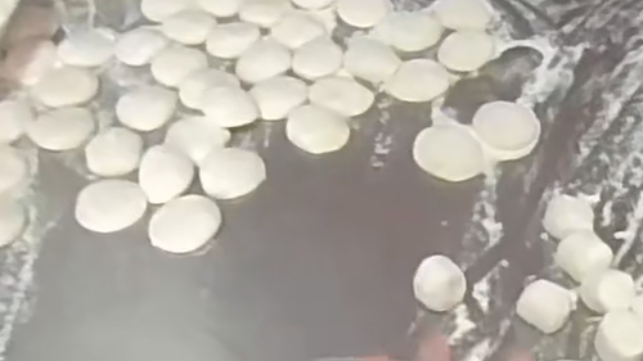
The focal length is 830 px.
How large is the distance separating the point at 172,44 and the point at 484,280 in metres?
0.29

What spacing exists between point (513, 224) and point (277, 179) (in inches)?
5.89

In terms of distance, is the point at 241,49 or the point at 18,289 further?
the point at 241,49

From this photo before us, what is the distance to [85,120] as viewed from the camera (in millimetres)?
578

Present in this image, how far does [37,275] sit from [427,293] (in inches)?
8.88

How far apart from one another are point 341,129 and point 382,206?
6.6 cm

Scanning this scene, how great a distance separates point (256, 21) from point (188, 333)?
25.3cm

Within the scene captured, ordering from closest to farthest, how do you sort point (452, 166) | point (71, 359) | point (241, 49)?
point (71, 359) → point (452, 166) → point (241, 49)

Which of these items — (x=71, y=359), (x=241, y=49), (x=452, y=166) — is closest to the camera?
(x=71, y=359)

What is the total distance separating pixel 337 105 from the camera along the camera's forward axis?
56.1cm

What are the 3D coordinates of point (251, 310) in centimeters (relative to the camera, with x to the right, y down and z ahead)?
(-3.7, 7.1, 47.3)

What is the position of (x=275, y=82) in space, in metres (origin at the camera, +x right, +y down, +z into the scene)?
(-0.030, -0.068, 0.581)

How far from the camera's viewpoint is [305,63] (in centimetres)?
59.1

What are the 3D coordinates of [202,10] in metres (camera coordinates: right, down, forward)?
(-0.087, -0.127, 0.635)

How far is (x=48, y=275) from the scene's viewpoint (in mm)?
509

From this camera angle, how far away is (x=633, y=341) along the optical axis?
0.41 meters

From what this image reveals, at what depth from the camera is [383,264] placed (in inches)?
19.16

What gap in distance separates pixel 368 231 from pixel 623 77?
0.21 m

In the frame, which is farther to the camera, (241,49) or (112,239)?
(241,49)

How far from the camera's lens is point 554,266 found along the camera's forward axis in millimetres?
469

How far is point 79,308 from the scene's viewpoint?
1.603 ft

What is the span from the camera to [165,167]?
540 mm
